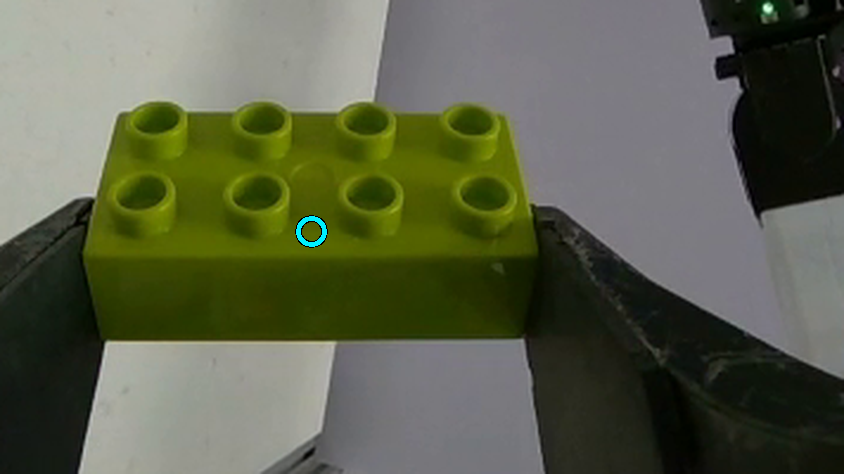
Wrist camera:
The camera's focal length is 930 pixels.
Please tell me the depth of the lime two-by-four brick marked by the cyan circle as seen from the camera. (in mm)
approximately 127 mm

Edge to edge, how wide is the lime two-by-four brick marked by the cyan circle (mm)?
approximately 35 mm

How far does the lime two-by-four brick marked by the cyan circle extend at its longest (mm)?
approximately 62 mm

